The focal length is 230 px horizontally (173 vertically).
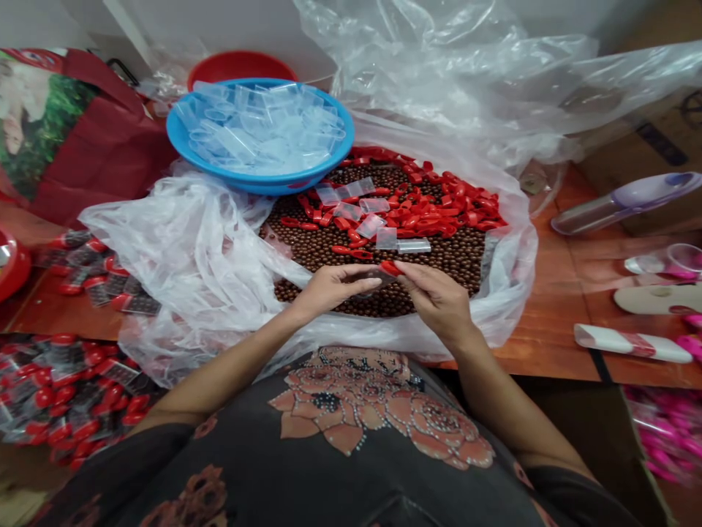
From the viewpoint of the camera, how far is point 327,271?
0.949 feet

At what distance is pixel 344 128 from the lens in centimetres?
42.6

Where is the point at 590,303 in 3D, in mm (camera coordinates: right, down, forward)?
(451, 101, 486)

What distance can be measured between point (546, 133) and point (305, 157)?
0.485m

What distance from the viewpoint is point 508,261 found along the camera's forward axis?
42.3 cm

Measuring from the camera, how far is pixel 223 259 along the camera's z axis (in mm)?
334

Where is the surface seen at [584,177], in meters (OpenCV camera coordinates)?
(0.545, -0.268, 0.602)

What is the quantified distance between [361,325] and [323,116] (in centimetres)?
50.3

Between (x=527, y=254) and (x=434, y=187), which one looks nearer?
(x=527, y=254)

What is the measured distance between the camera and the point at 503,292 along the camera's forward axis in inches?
15.88

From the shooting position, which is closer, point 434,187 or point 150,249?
point 150,249

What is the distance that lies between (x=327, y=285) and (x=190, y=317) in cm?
22.0

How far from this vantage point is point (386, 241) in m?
0.435

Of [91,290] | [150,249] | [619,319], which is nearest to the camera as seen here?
[150,249]

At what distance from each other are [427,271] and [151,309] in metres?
0.461

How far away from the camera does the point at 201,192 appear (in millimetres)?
375

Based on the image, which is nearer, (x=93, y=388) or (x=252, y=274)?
(x=252, y=274)

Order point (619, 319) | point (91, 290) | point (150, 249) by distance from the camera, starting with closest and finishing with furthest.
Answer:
point (150, 249), point (91, 290), point (619, 319)

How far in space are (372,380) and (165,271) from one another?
0.347 metres

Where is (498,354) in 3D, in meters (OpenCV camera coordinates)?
(0.249, 0.205, 0.421)

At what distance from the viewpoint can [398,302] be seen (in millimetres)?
400

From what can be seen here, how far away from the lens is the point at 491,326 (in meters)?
0.385

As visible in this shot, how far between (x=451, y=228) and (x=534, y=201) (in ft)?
0.949
